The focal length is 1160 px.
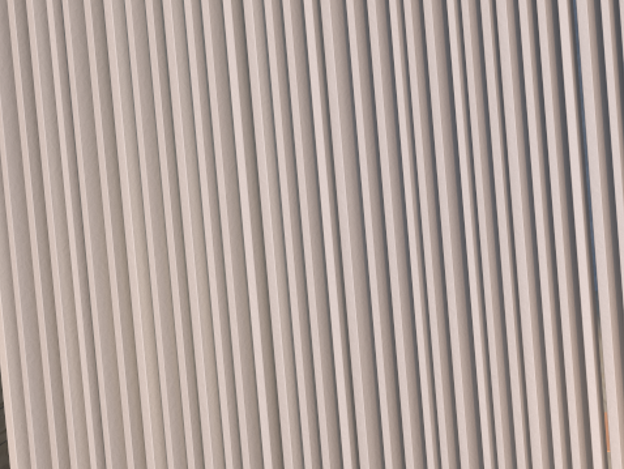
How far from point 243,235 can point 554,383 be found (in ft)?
1.69

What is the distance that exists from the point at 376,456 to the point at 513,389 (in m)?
0.23

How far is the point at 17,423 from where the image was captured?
1.77 m

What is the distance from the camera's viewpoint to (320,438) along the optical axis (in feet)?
5.71

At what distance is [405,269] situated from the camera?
1739mm

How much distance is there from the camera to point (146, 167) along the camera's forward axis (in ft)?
5.70

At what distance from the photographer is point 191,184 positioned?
174 centimetres

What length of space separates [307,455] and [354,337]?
0.63 feet

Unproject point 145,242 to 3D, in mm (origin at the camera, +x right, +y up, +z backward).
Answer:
(-252, -12, -1760)

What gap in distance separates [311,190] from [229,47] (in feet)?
0.80

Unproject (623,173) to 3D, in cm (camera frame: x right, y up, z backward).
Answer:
(46, 9, -170)

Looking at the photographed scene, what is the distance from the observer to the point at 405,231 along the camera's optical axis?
1744 mm

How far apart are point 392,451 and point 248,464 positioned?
0.71 ft

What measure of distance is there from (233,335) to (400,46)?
496 millimetres

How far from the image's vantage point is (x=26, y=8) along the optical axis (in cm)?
174

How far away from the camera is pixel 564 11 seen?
169cm

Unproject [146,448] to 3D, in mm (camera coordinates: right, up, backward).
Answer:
(-250, -324, -1755)

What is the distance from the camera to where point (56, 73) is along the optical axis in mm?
1739
